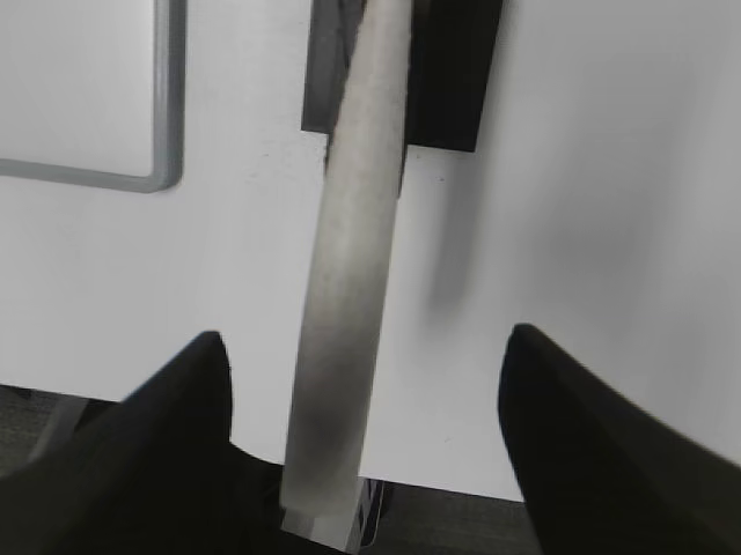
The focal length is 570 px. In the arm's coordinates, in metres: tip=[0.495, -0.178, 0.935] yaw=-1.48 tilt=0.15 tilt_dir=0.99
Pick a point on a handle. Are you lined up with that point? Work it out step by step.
Handle: pixel (347, 267)
Spot straight below the gripper: (370, 357)
Error right in the picture ~ -0.005 m
Error up in the picture ~ 0.021 m
Picture right, in the arm's axes = (cos(yaw), sin(yaw)) = (cos(-1.48), sin(-1.48)) = (0.091, -0.996)
Picture up, in the arm's axes = (-sin(yaw), cos(yaw)) = (0.996, 0.091)
Move = error right * picture right + error up * picture up = -0.005 * (0.091, -0.996) + 0.021 * (0.996, 0.091) = (0.020, 0.007) m
Goal = tip + move = (0.495, -0.178) + (0.020, 0.007) = (0.515, -0.171) m
Distance to move = sqrt(0.020**2 + 0.007**2) = 0.021 m
Lined up (within 0.02 m)? 0.021 >= 0.02, so no
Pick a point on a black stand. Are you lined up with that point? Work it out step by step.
Black stand: pixel (452, 69)
Spot straight below the gripper: (370, 357)
Error right in the picture ~ 0.021 m
Error up in the picture ~ 0.060 m
Picture right, in the arm's axes = (cos(yaw), sin(yaw)) = (cos(-1.48), sin(-1.48)) = (0.091, -0.996)
Picture up, in the arm's axes = (-sin(yaw), cos(yaw)) = (0.996, 0.091)
Move = error right * picture right + error up * picture up = 0.021 * (0.091, -0.996) + 0.060 * (0.996, 0.091) = (0.062, -0.015) m
Goal = tip + move = (0.495, -0.178) + (0.062, -0.015) = (0.557, -0.193) m
Distance to move = sqrt(0.062**2 + (-0.015)**2) = 0.064 m
Lined up (within 0.02 m)? 0.064 >= 0.02, so no
